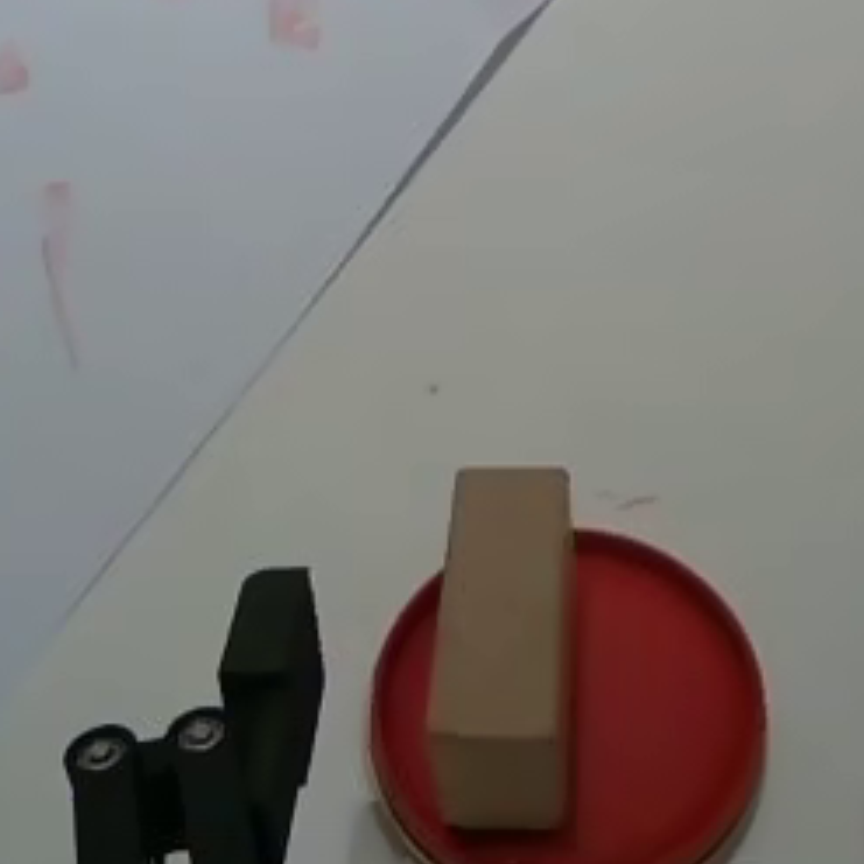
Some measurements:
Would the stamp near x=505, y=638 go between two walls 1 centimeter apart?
No
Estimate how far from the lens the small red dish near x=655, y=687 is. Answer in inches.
9.4
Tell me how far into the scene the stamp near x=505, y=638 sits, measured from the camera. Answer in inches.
8.3
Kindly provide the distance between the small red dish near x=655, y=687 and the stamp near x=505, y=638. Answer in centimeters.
4.2
